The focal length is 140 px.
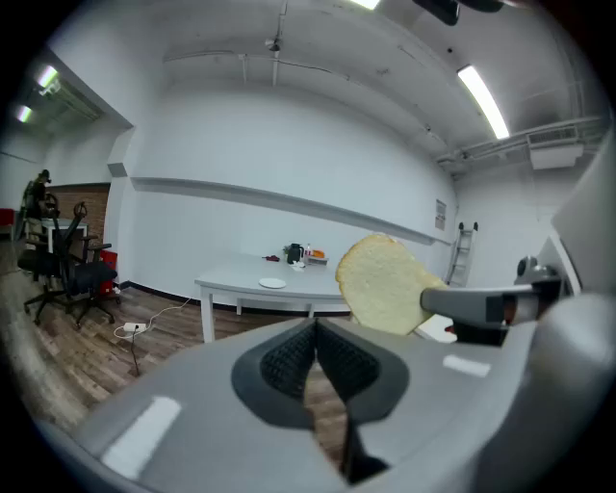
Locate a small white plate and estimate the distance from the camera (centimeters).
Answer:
(271, 282), 79.6 centimeters

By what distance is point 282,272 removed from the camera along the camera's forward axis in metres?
1.078

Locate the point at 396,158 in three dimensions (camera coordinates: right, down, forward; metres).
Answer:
(1.311, -1.324, 1.788)

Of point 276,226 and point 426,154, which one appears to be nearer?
point 276,226

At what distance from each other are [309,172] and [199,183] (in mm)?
1241

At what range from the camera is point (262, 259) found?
4.624ft

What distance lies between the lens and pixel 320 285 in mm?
913

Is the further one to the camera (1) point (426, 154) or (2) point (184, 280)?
(1) point (426, 154)

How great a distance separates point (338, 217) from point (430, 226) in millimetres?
1757

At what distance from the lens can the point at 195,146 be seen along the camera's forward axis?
3.879ft

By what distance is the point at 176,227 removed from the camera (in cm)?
133.2

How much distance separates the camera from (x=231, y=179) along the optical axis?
132.6cm

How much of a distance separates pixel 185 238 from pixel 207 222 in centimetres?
33.2

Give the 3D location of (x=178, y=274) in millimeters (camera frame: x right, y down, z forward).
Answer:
(-1547, 338, 1374)

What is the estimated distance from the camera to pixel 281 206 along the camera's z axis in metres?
1.611

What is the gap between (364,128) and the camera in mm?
1631

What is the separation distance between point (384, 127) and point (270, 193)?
2029 mm
